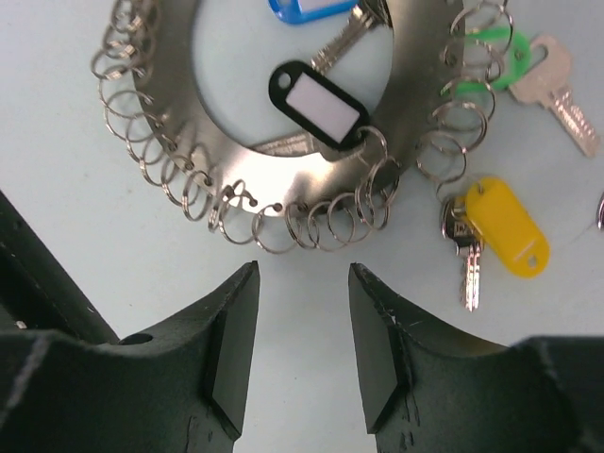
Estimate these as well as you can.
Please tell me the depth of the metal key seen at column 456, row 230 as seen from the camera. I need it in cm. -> 16.2 cm
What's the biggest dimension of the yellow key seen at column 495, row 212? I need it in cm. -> 4.8 cm
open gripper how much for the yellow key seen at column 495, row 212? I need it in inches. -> 0.8 in
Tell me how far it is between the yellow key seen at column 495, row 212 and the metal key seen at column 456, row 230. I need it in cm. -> 1.7 cm
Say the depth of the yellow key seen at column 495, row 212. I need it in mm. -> 155 mm
